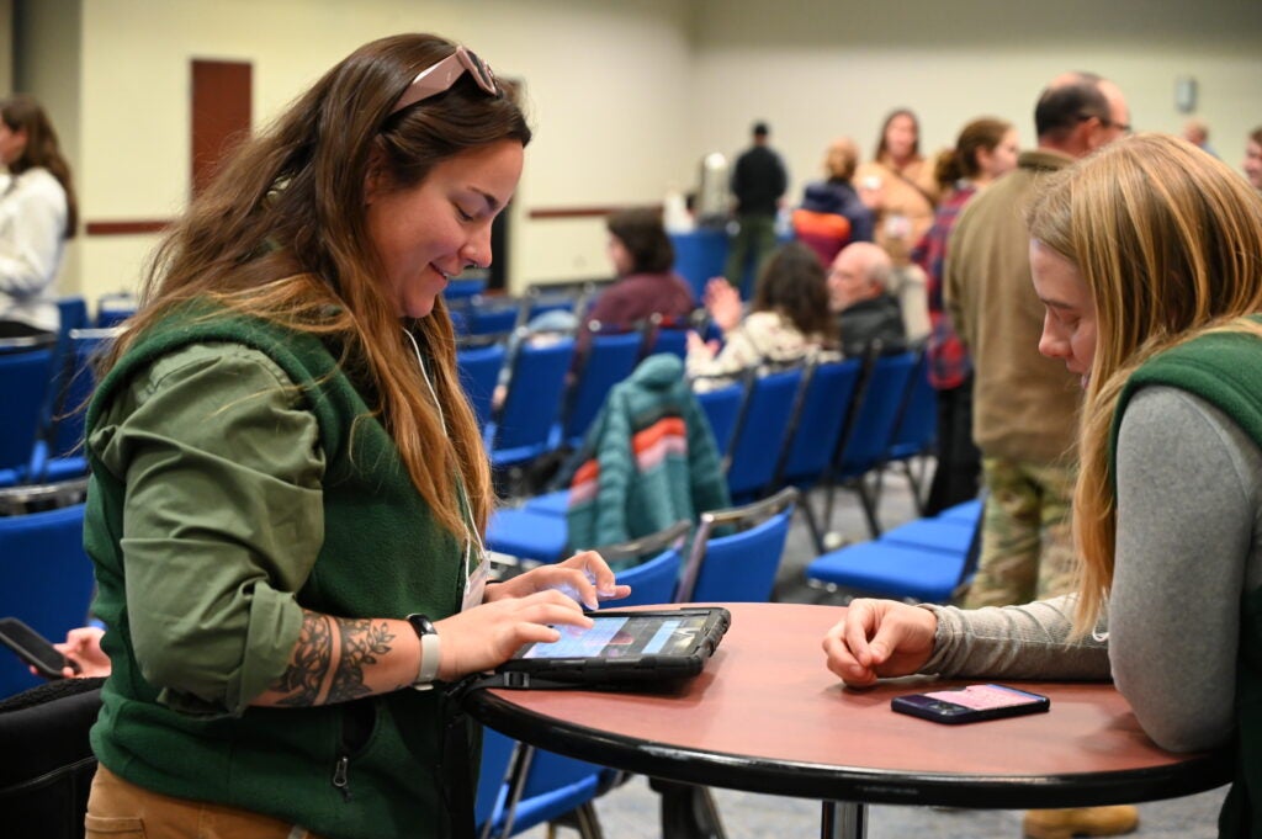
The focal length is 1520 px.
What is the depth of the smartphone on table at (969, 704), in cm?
151.9
